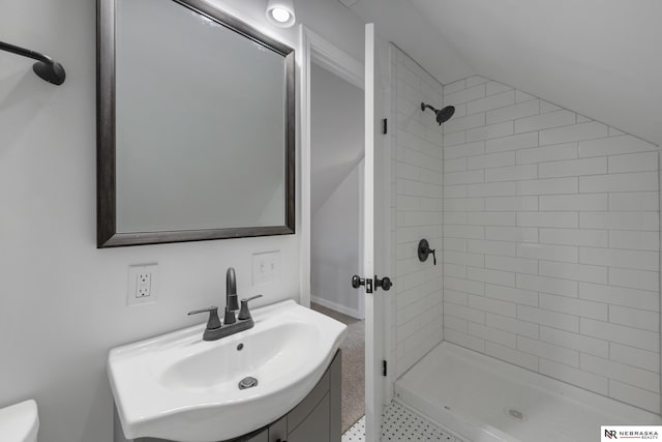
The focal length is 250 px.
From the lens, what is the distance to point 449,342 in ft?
7.02

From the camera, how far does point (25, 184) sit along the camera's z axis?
63 cm

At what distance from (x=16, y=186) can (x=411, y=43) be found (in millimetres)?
1943

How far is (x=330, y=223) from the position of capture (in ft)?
10.0

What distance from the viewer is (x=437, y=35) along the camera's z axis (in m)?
1.53

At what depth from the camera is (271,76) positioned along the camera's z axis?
1123 millimetres

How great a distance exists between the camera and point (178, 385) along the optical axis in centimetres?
73

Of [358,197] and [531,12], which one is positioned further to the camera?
[358,197]

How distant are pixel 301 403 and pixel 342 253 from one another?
221 cm

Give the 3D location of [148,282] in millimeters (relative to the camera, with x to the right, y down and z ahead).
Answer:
(-583, 195, 811)

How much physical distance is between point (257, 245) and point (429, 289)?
1493 mm

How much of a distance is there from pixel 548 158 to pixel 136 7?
225 centimetres

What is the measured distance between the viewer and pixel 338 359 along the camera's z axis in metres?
0.93

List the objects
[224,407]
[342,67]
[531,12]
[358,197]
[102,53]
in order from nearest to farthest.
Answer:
[224,407]
[102,53]
[531,12]
[342,67]
[358,197]

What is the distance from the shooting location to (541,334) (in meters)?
1.72

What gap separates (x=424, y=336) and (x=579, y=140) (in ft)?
5.46

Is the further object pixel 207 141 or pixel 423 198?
pixel 423 198

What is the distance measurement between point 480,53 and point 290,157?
4.50ft

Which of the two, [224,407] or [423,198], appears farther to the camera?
[423,198]

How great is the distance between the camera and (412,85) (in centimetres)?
181

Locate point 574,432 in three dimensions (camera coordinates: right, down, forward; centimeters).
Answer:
(129, 112, 135)

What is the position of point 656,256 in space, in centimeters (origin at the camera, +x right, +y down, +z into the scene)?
(176, 19, 137)

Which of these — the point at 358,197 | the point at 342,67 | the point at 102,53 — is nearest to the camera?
the point at 102,53
